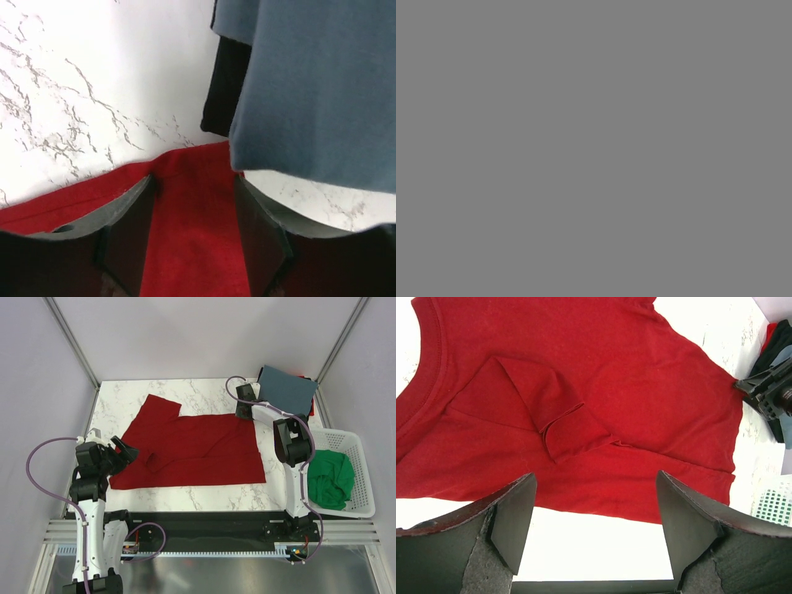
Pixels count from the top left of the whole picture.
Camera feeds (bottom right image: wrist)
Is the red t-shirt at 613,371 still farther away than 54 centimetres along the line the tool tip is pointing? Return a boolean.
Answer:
false
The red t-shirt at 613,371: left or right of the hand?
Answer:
right
